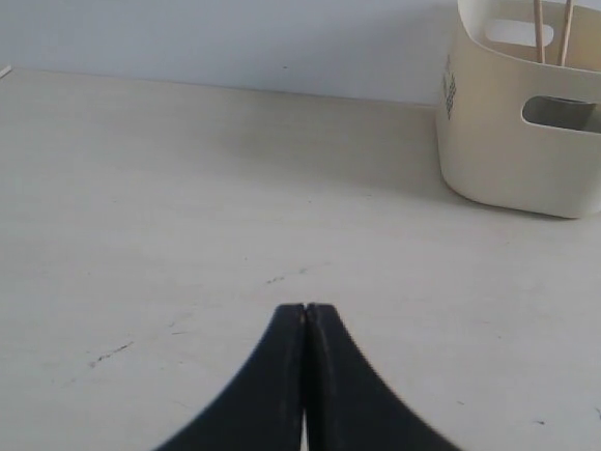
How far away from the viewer does the bin @ (524, 171) sit in inches?

roughly 17.6 inches

Please report the distance between the lens and the spot at (440, 336). (in inches)

roughly 13.9 inches

depth check: the spot at (346, 440) vs the spot at (262, 72), which is farther

the spot at (262, 72)

Is the spot at (216, 443) at less than 4.5 inches from the camera?

yes

